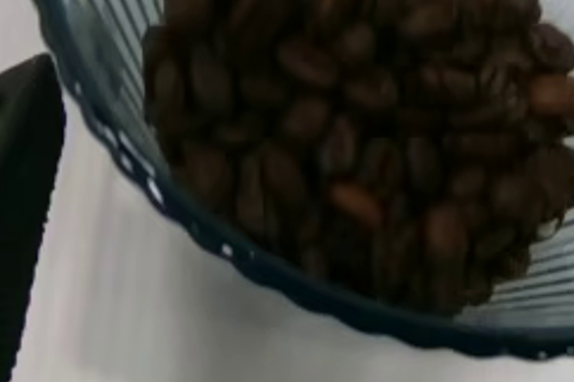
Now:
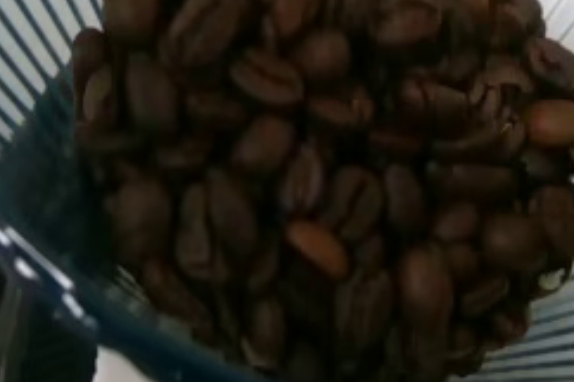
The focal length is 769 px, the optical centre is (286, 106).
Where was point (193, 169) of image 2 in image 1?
[248, 143]
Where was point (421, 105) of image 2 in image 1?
[437, 87]
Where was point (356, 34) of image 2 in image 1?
[383, 27]
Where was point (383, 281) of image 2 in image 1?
[410, 232]
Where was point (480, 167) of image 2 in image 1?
[486, 136]
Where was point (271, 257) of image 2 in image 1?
[315, 214]
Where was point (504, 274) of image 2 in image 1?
[509, 223]
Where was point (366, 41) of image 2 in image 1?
[392, 33]
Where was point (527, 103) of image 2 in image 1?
[528, 79]
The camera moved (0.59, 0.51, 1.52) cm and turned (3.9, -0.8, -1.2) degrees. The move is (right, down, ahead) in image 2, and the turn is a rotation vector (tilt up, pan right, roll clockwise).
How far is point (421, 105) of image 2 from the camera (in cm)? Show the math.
In image 1: (437, 87)
Lens distortion: small
Corrected for the turn = (437, 87) rotated by (-3.9, 0.8, 1.2) degrees = (448, 143)
Parallax in y = 143 − 105 = 38 px
Pixels from centre = 143 − 106 = 37 px
Depth = (focal length × move down − pixels from centre × move ahead) ÷ parallax = (769 × 0.51 − 37 × 1.52) ÷ 38 = (392.19 − 56.24) ÷ 38 = 335.95 ÷ 38 = 8.8 cm
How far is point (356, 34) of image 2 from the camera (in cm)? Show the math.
In image 1: (383, 27)
Lens distortion: small
Corrected for the turn = (383, 27) rotated by (-3.9, 0.8, 1.2) degrees = (395, 82)
Parallax in y = 82 − 34 = 48 px
Pixels from centre = 82 − 106 = -24 px
Depth = (focal length × move down − pixels from centre × move ahead) ÷ parallax = (769 × 0.51 − (-24) × 1.52) ÷ 48 = (392.19 − (-36.48)) ÷ 48 = 428.67 ÷ 48 = 8.9 cm
